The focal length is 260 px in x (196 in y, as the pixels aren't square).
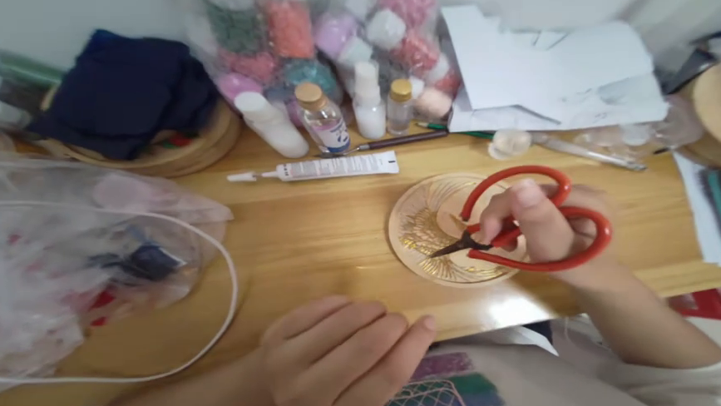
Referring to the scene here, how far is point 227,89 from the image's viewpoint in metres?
0.254

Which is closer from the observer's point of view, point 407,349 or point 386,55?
point 407,349

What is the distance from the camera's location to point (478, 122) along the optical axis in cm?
26.3

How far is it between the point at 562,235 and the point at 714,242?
0.303 meters

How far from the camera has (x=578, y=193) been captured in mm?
114

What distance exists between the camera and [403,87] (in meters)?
0.223

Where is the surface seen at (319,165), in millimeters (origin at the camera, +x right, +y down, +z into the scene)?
(-36, -46, 272)

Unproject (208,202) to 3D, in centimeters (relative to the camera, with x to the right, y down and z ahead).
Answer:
(-13.5, 0.2, 27.4)

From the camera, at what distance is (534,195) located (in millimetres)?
108

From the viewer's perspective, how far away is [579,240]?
112 millimetres

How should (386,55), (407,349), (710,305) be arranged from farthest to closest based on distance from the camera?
1. (710,305)
2. (386,55)
3. (407,349)

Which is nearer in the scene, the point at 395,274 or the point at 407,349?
the point at 407,349

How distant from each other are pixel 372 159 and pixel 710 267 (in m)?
0.398

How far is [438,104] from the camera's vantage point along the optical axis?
0.267 meters

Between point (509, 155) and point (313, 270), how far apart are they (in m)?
0.250

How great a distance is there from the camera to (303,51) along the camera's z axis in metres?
0.226

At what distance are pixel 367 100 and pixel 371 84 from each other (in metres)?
0.021

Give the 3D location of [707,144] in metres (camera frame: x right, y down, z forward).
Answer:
(0.368, -0.085, 0.221)

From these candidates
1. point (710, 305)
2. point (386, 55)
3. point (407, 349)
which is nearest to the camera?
point (407, 349)

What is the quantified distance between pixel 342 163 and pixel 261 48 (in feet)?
0.393

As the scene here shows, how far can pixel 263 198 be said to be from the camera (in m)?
0.286

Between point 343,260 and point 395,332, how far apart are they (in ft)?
0.447
